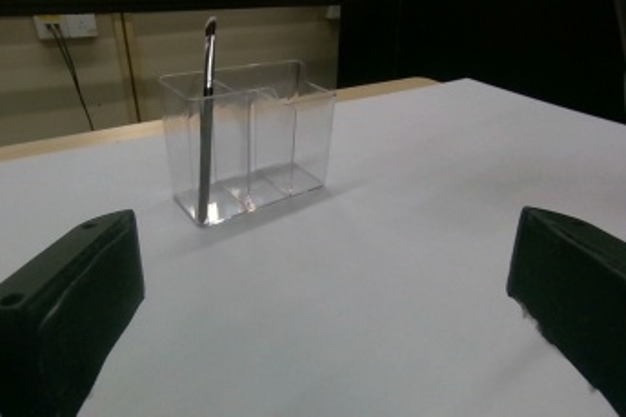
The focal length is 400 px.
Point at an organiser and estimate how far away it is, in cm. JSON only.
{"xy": [268, 111], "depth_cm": 28.3}
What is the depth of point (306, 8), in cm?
173.1
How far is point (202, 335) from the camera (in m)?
0.22
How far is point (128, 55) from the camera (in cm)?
137.7
